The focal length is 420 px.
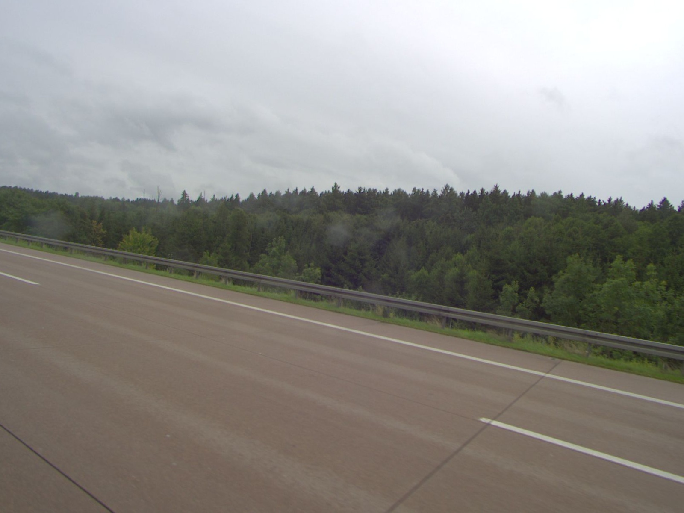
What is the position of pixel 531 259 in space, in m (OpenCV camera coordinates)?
(19.67, 0.27, 42.53)

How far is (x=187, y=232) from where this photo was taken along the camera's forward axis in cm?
7562

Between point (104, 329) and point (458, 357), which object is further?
point (458, 357)

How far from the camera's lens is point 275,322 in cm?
1028

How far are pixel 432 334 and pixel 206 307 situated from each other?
614cm

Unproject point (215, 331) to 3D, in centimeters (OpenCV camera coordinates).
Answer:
(-239, 137, 814)

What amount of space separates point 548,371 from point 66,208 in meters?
92.1

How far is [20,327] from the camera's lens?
21.5 ft

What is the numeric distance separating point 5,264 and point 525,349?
17.7 metres

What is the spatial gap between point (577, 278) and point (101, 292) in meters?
30.0

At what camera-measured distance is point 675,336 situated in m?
31.3

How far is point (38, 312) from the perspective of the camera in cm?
789

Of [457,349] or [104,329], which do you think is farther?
[457,349]

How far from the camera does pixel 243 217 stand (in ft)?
255

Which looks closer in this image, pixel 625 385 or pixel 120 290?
pixel 625 385

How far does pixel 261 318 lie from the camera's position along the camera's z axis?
10537 millimetres

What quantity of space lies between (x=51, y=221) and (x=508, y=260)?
79.6 m

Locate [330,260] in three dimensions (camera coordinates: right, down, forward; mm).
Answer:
(-1535, 491, 57898)

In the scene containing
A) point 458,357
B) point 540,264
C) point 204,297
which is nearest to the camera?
point 458,357

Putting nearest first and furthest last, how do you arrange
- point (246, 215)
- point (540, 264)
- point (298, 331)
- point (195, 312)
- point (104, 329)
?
point (104, 329)
point (298, 331)
point (195, 312)
point (540, 264)
point (246, 215)

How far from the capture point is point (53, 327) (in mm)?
6835

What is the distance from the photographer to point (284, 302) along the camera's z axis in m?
15.4

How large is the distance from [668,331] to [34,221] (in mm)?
96676
